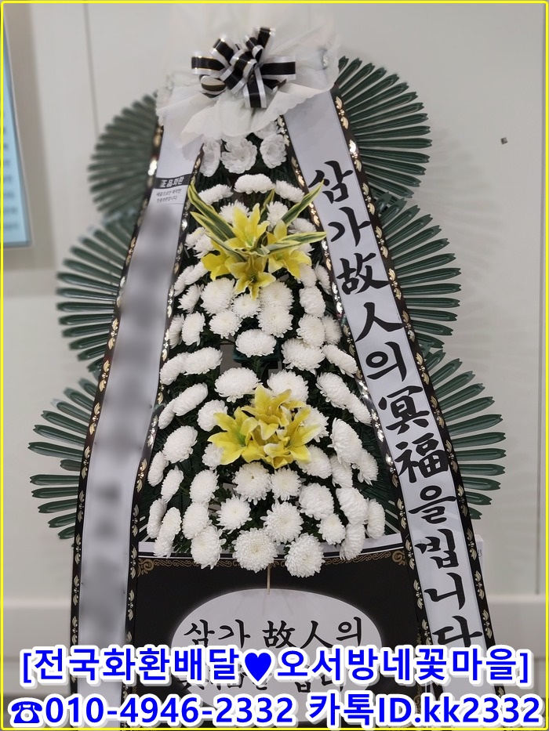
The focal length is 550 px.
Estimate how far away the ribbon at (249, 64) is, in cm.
118.0
